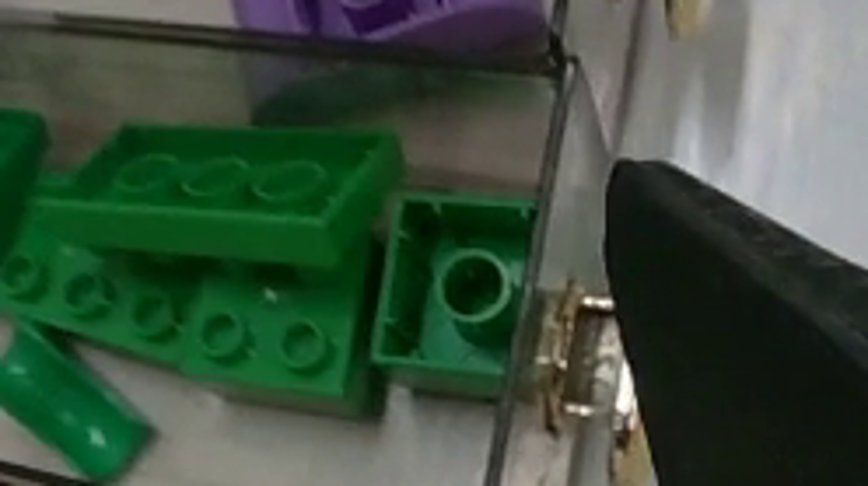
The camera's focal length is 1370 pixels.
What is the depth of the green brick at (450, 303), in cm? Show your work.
Real size ≈ 3.5 cm
Edges: (437, 389), (467, 196)
Apparent size = sqrt((467 - 437)^2 + (389 - 196)^2) = 195 px
Depth = focal length * real size / apparent size = 1370 * 3.5 / 195 = 24.6 cm
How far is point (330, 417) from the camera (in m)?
0.263
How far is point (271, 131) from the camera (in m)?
0.266
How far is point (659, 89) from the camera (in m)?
0.270
